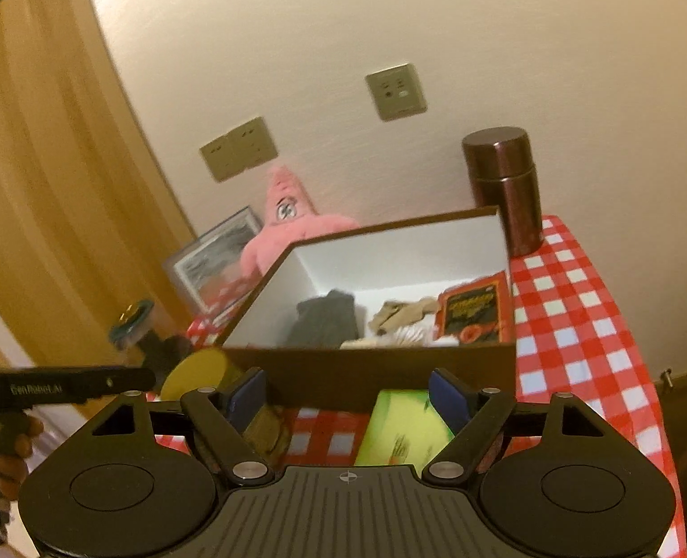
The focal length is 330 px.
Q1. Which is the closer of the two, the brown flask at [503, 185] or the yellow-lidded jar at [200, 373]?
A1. The nearer one is the yellow-lidded jar.

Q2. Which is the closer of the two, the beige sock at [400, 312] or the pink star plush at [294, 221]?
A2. The nearer one is the beige sock.

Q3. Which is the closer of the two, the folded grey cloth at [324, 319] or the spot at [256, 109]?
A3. The nearer one is the folded grey cloth at [324, 319].

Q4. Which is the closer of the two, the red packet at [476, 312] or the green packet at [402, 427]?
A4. The nearer one is the green packet.

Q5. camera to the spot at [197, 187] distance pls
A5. It's about 70.7 centimetres away.

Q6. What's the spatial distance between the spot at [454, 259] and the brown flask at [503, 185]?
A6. ~13.6 centimetres

